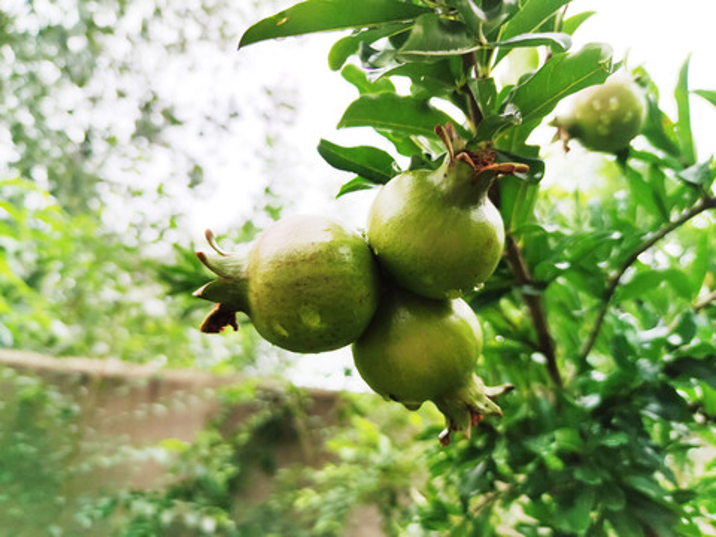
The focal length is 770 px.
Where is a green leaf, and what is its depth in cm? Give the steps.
Position in the image: (396, 115)
Endpoints: (346, 109), (466, 133)
Span in pixels = √((466 − 346)² + (133 − 109)²) = 122 px
Actual span ≈ 4.6 cm
Depth = focal length × actual span ÷ span in pixels = 770 × 4.6 ÷ 122 = 29.0 cm
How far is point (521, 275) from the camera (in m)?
0.374
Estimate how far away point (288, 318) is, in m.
0.260
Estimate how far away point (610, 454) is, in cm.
39.0
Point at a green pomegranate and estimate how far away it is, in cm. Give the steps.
Position in the image: (296, 285)
Endpoints: (194, 293), (379, 284)
Span in pixels = √((379 − 194)² + (293 − 284)²) = 185 px
Actual span ≈ 6.3 cm
Depth = focal length × actual span ÷ span in pixels = 770 × 6.3 ÷ 185 = 26.2 cm
